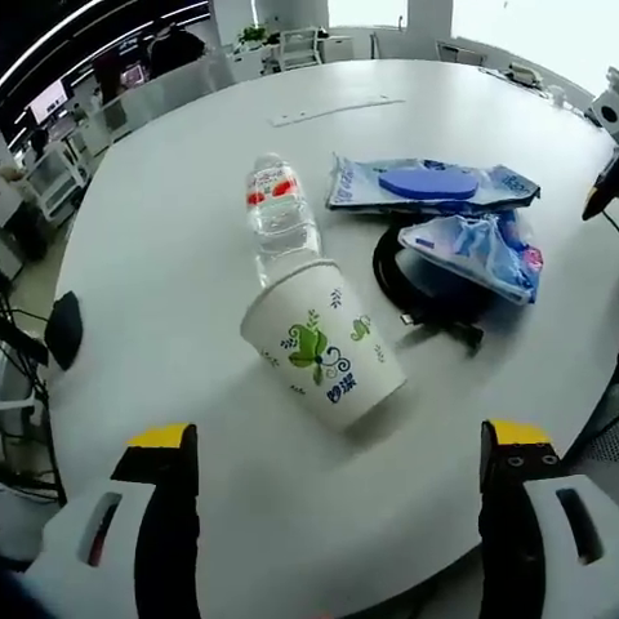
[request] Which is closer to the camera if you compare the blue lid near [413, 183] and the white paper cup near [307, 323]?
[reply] Looks like the white paper cup.
